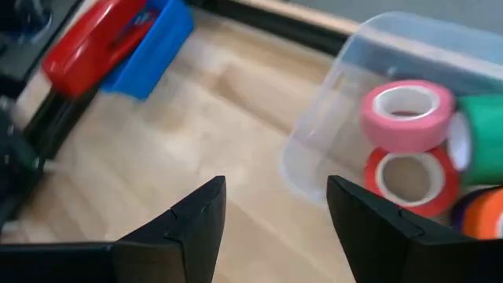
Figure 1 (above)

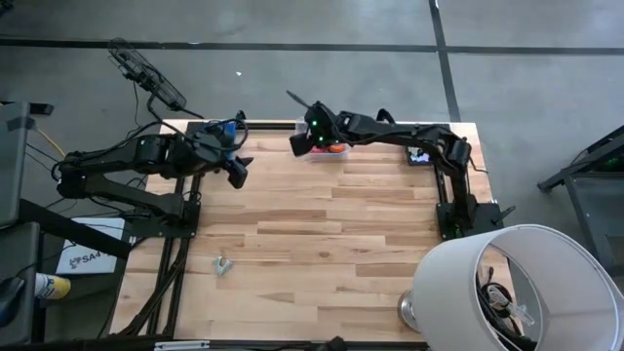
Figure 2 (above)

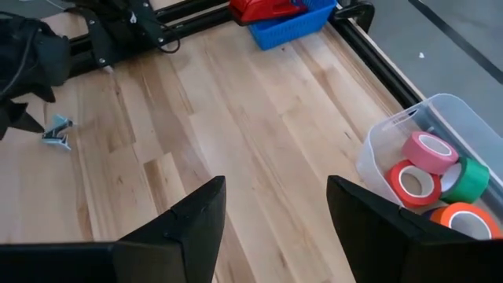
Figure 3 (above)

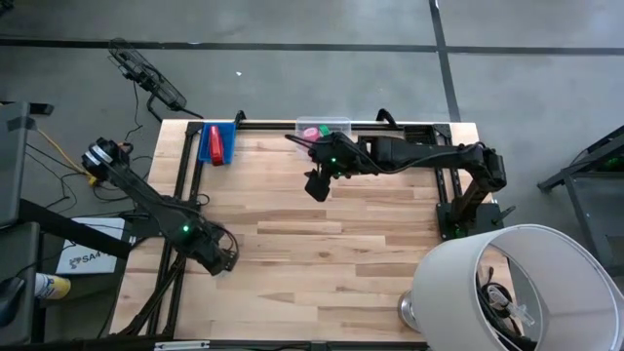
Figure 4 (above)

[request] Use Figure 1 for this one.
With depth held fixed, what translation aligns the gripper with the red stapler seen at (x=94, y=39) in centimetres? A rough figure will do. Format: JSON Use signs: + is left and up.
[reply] {"left_cm": 20, "up_cm": 6}
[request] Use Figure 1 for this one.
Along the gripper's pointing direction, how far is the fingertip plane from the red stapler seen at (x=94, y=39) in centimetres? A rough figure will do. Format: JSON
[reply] {"estimate_cm": 21}
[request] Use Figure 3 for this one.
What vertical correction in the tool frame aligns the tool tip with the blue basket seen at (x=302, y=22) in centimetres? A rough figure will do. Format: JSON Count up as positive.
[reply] {"up_cm": 10}
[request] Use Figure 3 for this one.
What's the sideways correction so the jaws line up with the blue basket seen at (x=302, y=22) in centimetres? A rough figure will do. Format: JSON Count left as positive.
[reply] {"left_cm": -7}
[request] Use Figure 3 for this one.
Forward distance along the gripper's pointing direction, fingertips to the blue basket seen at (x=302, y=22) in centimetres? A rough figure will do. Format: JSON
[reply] {"estimate_cm": 39}
